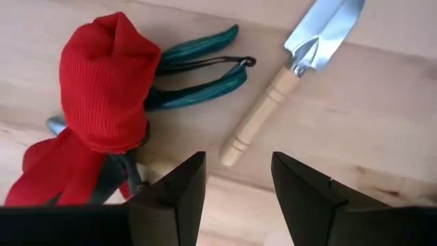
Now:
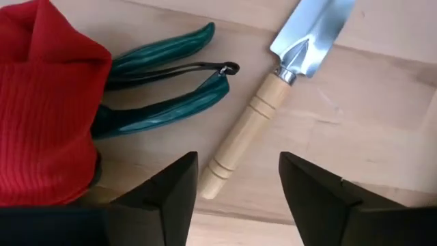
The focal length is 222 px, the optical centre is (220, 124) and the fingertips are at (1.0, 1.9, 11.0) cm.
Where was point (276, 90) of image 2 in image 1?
[286, 81]
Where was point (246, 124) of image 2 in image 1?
[261, 108]
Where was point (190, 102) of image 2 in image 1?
[215, 87]
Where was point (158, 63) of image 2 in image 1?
[194, 56]
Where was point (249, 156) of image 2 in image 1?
[263, 133]
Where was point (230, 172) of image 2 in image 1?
[246, 146]
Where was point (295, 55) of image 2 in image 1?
[305, 51]
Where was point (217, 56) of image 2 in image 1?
[240, 51]
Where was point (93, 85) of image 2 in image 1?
[149, 72]
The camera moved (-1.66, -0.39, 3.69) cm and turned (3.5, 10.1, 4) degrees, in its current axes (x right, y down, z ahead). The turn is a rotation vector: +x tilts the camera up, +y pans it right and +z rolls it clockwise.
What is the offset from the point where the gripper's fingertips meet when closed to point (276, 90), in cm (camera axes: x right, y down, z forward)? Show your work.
In image 1: (286, 81)
Lens distortion: small
Corrected for the turn = (286, 81) rotated by (-3.5, -10.1, -4) degrees = (242, 93)
Disparity in x = 242 - 276 = -34 px
Pixels from centre = 242 - 220 = 22 px
Depth = (focal length * move right - pixels from centre * move ahead) / disparity = (222 * (-1.66) - 22 * 3.69) / (-34) = (-368.52 - 81.18) / (-34) = -449.7 / (-34) = 13.2 cm
Right of the camera = (x - centre x) * depth / focal length = (276 - 220) * 13.2 / 222 = 3.3 cm
Down from the camera = (y - centre y) * depth / focal length = (90 - 124) * 13.2 / 222 = -2.0 cm
Offset = (right, down, depth) - fingertips = (3.3, -2.0, 13.2) - (1.0, 1.9, 11.0) = (2.3, -3.9, 2.2) cm
Between the fingers? no
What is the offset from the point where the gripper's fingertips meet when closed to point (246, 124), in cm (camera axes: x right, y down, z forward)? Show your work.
In image 1: (261, 108)
Lens distortion: small
Corrected for the turn = (261, 108) rotated by (-3.5, -10.1, -4) degrees = (221, 120)
Disparity in x = 221 - 246 = -25 px
Pixels from centre = 221 - 220 = 1 px
Depth = (focal length * move right - pixels from centre * move ahead) / disparity = (222 * (-1.66) - 1 * 3.69) / (-25) = (-368.52 - 3.69) / (-25) = -372.21 / (-25) = 14.9 cm
Right of the camera = (x - centre x) * depth / focal length = (246 - 220) * 14.9 / 222 = 1.7 cm
Down from the camera = (y - centre y) * depth / focal length = (124 - 124) * 14.9 / 222 = 0.0 cm
Offset = (right, down, depth) - fingertips = (1.7, 0.0, 14.9) - (1.0, 1.9, 11.0) = (0.7, -1.9, 3.9) cm
Between the fingers? no
